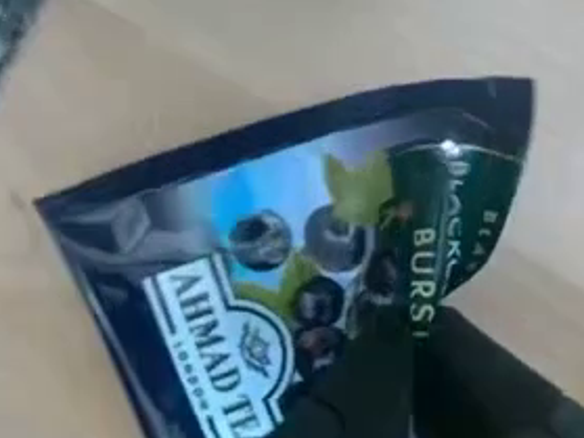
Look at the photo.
Distance (the point at (306, 422), the dark blue Ahmad tea sachet at pixel (268, 265)) (centimeters): 4
the dark blue Ahmad tea sachet at pixel (268, 265) distance from viewpoint (centimeters): 10
more distant: the point at (306, 422) or the point at (488, 135): point at (488, 135)
the point at (30, 86) camera distance (centimeters): 11
camera range to the point at (377, 170) (centimeters): 10
Euclidean distance the point at (166, 254) to the point at (289, 340) (centimeters): 2
the point at (166, 254) camera depth (centimeters): 11
the point at (323, 233) depth (from camera) (centimeters): 10
